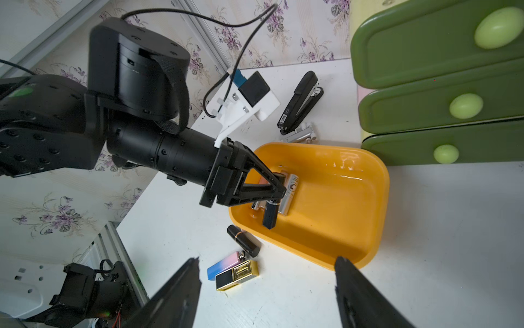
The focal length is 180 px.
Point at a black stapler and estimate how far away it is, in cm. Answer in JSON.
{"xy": [300, 102], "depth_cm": 43.5}
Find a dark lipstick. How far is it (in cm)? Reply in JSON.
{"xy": [269, 216], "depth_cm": 26.4}
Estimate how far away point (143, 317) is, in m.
0.060
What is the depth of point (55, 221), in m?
0.552
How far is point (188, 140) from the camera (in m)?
0.196
